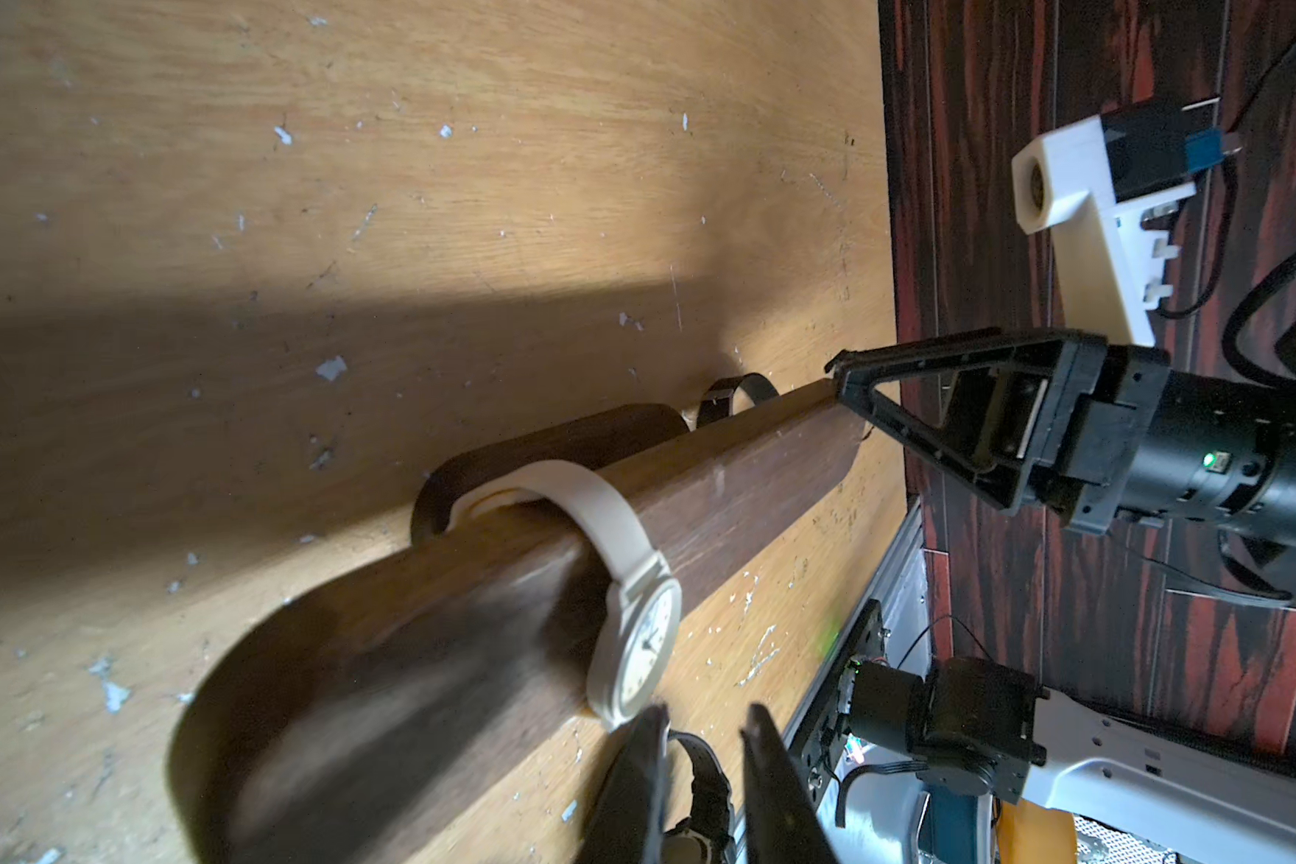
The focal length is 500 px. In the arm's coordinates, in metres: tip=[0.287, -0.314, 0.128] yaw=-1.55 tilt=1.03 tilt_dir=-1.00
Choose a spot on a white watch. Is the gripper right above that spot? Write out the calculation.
White watch: at (635, 642)
Where the gripper would land: (609, 693)
Error right in the image ≈ 0.001 m
Error up in the image ≈ 0.011 m
Image right, in the arm's axes = (cos(yaw), sin(yaw)) = (cos(-1.55), sin(-1.55)) = (0.021, -1.000)
Image up, in the arm's axes = (-sin(yaw), cos(yaw)) = (1.000, 0.021)
Move = error right × image right + error up × image up = 0.001 × (0.021, -1.000) + 0.011 × (1.000, 0.021) = (0.011, -0.001) m
Goal = tip + move = (0.287, -0.314) + (0.011, -0.001) = (0.298, -0.315) m
Distance to move = √(0.011² + (-0.001)²) = 0.011 m
Lined up (within 0.02 m)? 0.011 < 0.02, so yes
